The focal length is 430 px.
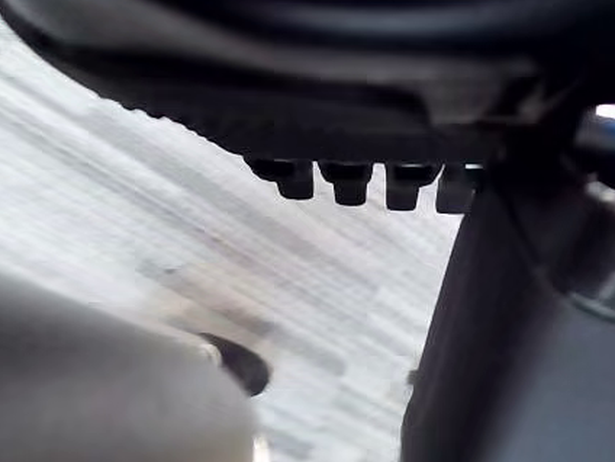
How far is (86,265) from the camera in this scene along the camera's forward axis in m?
0.517

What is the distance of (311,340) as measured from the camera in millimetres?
562

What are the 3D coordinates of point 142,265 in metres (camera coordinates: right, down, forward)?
(-0.184, 0.040, 0.531)

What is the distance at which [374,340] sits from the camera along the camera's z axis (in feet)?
1.918

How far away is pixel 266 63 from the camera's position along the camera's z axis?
45 millimetres

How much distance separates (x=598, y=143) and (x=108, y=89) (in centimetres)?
5.2

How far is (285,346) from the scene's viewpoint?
21.74 inches

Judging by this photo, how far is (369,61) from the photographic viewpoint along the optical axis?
4.0 centimetres

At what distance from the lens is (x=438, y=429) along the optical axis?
0.056 metres

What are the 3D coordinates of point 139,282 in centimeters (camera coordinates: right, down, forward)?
(-18.6, 6.0, 52.6)

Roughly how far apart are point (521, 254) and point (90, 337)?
15.4 cm

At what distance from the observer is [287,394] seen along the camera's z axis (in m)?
0.540

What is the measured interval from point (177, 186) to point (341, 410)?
347 mm

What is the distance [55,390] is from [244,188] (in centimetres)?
45.8

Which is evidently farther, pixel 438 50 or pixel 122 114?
pixel 122 114

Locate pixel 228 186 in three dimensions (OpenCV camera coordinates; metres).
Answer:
(-0.097, -0.055, 0.575)

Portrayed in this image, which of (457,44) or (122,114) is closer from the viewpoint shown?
(457,44)

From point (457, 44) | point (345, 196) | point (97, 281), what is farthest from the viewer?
point (97, 281)

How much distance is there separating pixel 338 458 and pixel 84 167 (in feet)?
1.499

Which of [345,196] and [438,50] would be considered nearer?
[438,50]

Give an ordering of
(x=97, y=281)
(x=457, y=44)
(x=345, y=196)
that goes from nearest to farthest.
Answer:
(x=457, y=44) → (x=345, y=196) → (x=97, y=281)

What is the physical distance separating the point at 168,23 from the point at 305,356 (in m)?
0.544

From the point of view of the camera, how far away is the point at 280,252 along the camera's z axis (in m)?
0.576
